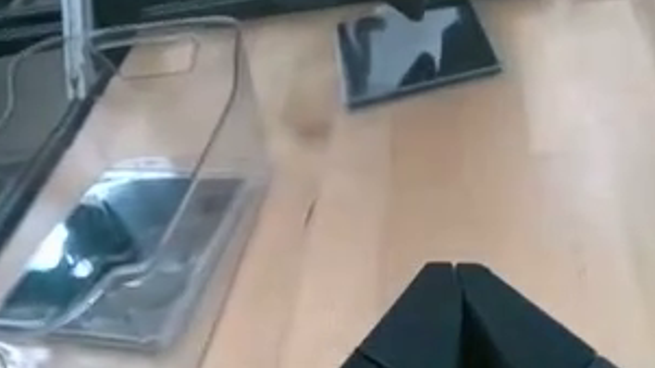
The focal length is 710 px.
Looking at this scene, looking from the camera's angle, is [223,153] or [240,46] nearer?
[223,153]

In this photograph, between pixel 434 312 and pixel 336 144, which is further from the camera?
pixel 336 144

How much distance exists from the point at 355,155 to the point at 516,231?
0.139 m

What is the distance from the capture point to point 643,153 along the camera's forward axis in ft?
1.394

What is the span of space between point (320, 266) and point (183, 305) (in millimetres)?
85

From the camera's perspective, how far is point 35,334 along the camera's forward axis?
440mm

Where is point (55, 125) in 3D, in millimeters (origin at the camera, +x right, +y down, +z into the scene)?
(-235, -51, 630)

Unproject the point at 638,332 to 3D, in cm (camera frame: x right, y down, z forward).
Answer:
(15.3, 7.3, 33.2)

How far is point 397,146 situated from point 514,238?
12.5 cm

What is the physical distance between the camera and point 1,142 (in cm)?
62.7

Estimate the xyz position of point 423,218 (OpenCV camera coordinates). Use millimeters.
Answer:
(60, 22, 432)

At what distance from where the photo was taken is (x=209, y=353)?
395mm

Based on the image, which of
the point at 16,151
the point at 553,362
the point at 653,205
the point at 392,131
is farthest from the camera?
the point at 16,151

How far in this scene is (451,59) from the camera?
557 millimetres

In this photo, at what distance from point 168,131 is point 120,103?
8.4cm

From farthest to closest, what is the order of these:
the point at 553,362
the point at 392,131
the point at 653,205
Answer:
the point at 392,131 → the point at 653,205 → the point at 553,362

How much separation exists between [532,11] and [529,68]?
0.088 metres

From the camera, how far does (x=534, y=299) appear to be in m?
0.365

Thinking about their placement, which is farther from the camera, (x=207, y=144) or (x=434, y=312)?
(x=207, y=144)

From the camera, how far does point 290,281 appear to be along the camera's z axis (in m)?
0.421

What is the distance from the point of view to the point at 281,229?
0.459m

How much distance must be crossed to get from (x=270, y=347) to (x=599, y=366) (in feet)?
1.087

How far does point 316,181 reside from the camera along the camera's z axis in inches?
19.19
